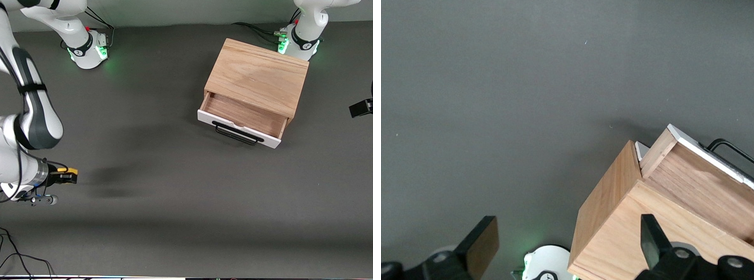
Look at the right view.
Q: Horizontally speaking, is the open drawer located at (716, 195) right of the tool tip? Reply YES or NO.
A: YES
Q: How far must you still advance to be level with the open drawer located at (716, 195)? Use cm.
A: Roughly 32.5 centimeters
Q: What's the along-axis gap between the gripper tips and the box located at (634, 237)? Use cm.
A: Roughly 27.8 centimeters
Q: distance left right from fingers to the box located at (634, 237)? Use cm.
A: Right: 10.1 centimeters
